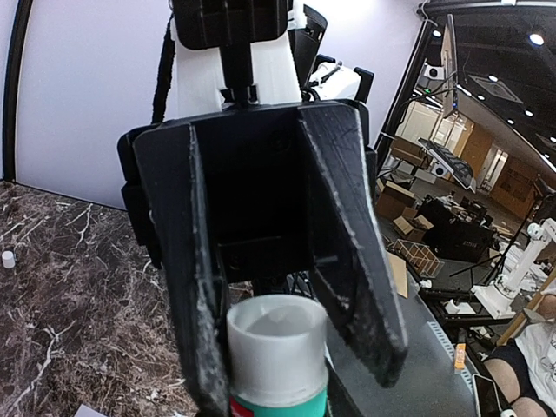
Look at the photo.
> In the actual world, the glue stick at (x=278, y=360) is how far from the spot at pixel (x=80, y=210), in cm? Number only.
72.2
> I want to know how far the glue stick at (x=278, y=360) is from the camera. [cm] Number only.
5.2
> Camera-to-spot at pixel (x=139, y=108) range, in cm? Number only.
64.0
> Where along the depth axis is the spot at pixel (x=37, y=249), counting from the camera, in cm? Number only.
45.4
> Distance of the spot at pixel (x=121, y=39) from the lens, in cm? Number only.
55.5
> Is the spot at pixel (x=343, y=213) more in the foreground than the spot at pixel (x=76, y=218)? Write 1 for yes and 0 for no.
1
